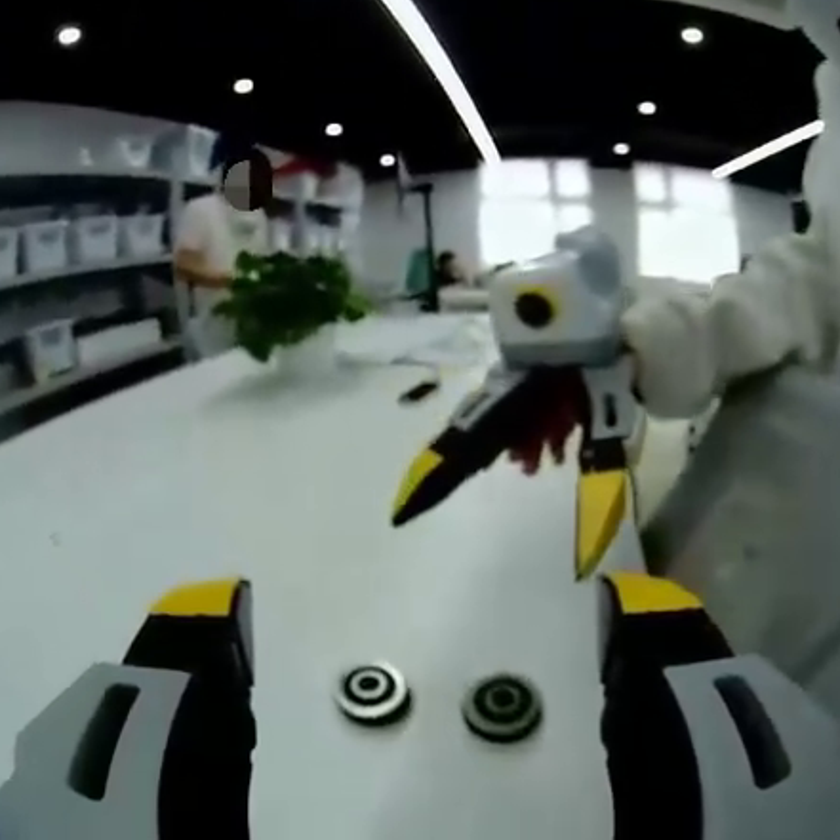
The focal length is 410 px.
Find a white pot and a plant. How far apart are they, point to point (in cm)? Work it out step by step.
White pot: at (311, 359), depth ≈ 85.8 cm
Plant: at (284, 296), depth ≈ 77.1 cm
Difference in the image plane ≈ 12.7 cm
Depth difference = 85.8 − 77.1 = 8.7 cm
Distance = √(difference in the image plane² + depth difference²) = √(12.7² + 8.7²) = 15.4 cm
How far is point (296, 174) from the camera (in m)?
3.293
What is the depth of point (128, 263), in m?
1.737
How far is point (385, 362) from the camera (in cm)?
103.3
